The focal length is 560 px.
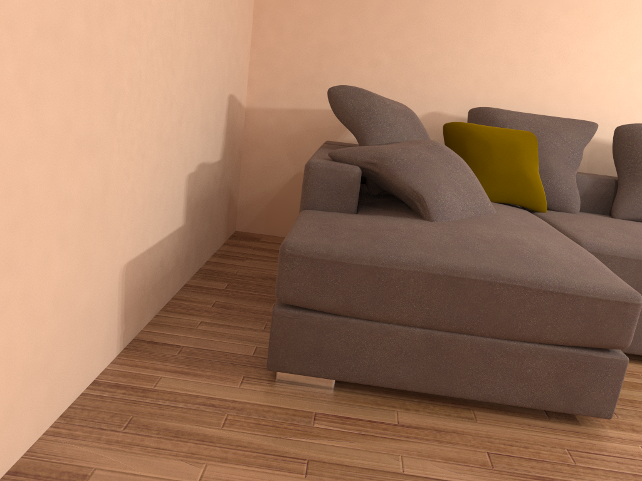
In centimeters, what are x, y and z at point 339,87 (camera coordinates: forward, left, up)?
(303, -10, 83)

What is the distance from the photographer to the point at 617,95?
368 centimetres

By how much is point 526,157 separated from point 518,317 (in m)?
1.54

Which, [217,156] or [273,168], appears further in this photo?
[273,168]

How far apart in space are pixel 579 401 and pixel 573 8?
2691 millimetres

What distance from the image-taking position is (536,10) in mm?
3583

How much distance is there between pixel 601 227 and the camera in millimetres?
2788

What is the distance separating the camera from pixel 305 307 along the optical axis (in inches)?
78.1

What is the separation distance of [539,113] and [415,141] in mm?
1420

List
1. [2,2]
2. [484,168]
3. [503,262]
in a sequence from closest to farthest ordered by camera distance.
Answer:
1. [2,2]
2. [503,262]
3. [484,168]

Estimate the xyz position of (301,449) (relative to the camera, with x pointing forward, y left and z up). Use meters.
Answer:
(1.71, 0.06, -0.64)

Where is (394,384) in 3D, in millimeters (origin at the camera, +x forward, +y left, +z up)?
(2021, -266, -525)

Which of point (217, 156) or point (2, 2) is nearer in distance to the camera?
point (2, 2)

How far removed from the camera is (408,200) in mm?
2500

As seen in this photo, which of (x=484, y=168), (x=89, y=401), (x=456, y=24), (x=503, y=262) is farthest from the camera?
(x=456, y=24)

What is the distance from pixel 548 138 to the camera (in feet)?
10.8

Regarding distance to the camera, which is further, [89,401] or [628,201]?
[628,201]

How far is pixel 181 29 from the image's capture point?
2363mm

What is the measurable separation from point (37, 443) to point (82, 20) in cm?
121

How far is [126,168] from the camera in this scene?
1.98 metres

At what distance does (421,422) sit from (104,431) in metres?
1.04

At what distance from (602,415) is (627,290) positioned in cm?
47

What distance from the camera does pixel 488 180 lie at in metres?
3.12
